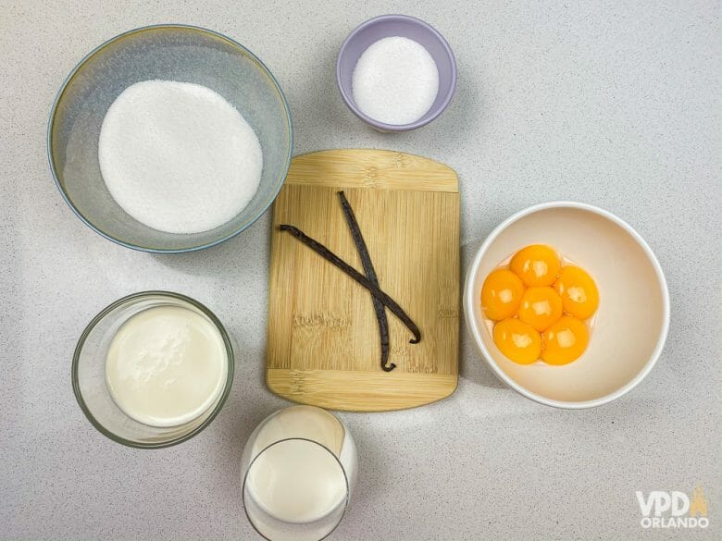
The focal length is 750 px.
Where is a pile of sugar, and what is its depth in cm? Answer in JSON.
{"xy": [178, 156], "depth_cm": 55.1}
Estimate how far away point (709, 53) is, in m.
0.642
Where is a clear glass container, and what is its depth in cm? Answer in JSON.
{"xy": [96, 373], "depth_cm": 55.1}
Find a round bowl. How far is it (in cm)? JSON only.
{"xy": [170, 66], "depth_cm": 55.7}
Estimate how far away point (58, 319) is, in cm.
59.9
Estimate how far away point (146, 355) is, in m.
0.556
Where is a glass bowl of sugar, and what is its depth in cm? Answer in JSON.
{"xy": [170, 138], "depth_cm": 55.1}
